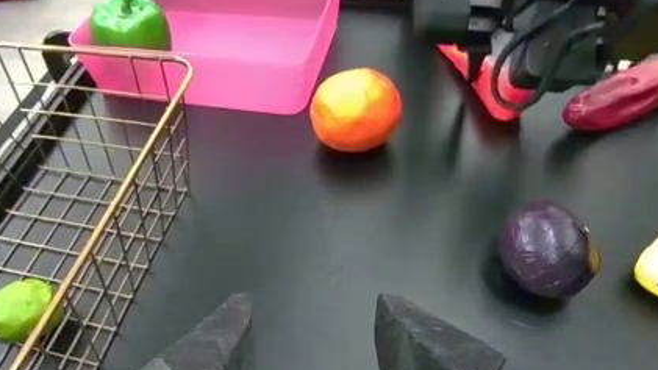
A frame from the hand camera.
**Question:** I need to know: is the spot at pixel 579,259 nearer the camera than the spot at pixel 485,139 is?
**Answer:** Yes

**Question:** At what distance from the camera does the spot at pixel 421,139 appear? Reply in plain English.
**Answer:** Approximately 48.7 centimetres.

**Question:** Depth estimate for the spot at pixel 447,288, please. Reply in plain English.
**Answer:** That's 38.0 centimetres.

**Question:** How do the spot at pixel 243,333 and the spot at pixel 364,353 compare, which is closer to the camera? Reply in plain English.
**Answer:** I'd say the spot at pixel 243,333.

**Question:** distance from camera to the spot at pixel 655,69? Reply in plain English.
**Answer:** The camera is 50.0 centimetres from the spot at pixel 655,69.

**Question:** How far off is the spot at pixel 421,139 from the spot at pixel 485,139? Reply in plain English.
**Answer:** My estimate is 5.7 centimetres.

